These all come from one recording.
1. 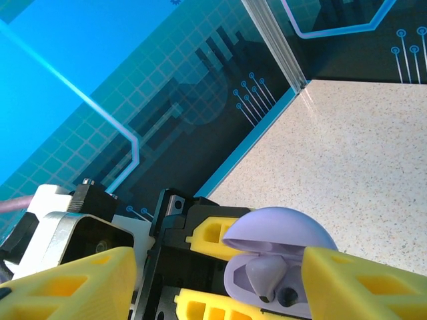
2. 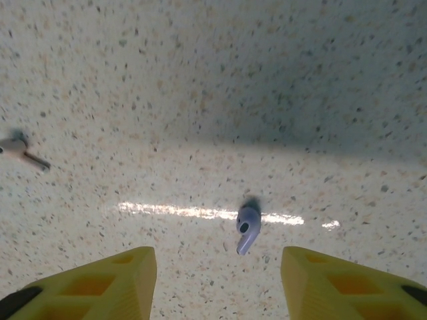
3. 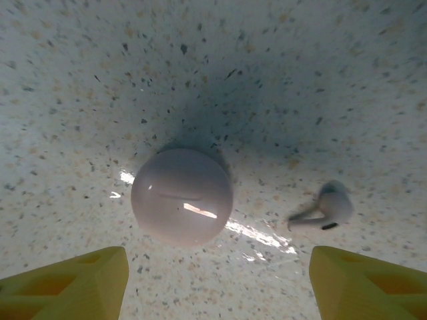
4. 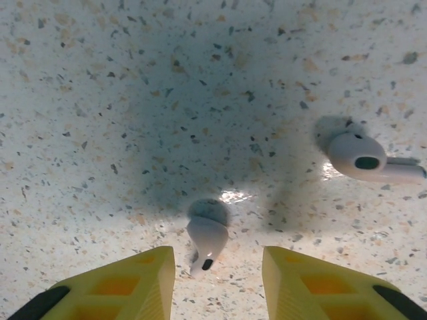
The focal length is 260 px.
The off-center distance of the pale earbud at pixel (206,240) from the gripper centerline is 4 mm left.
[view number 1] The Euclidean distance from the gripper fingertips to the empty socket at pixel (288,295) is 39 mm.
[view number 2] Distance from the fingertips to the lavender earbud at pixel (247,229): 49 mm.
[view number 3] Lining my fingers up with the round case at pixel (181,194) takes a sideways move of 16 mm left.
